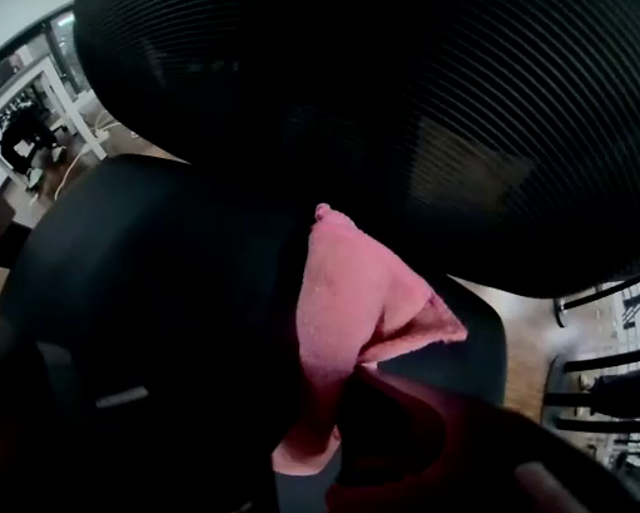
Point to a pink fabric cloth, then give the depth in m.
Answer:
[345, 307], 0.088 m

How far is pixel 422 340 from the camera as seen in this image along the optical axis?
0.291 feet

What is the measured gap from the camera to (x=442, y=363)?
9.3cm

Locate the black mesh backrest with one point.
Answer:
(425, 83)

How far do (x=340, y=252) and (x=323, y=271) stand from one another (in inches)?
0.49

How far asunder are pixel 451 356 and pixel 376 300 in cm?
6.7

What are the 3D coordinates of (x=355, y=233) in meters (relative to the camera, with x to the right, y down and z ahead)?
(0.018, -0.012, 0.098)

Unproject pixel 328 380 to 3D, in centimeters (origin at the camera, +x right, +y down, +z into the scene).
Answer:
(0.4, 6.1, 8.3)

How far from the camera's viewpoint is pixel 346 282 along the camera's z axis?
9.0cm

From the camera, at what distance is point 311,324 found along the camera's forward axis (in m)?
0.09

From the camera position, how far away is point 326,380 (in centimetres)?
8.3

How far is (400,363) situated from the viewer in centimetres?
9.3

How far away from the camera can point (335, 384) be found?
0.08m

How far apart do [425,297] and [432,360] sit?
0.04m

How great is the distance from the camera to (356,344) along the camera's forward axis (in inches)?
3.39
